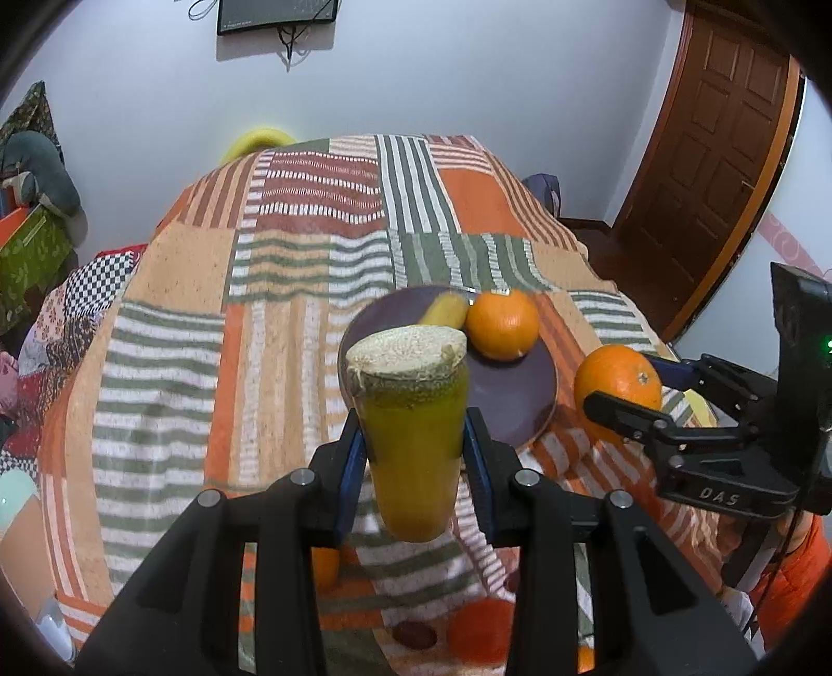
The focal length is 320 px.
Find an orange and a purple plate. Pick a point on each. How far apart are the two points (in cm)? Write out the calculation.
Orange: pixel (501, 325), depth ≈ 26.3 cm
Purple plate: pixel (515, 395), depth ≈ 26.1 cm
Difference across the image ≈ 6.1 cm
Depth difference = 26.3 − 26.1 = 0.2 cm
Total distance = √(difference across the image² + depth difference²) = √(6.1² + 0.2²) = 6.1 cm
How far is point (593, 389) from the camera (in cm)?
15.9
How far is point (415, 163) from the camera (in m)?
0.496
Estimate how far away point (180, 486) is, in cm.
16.4
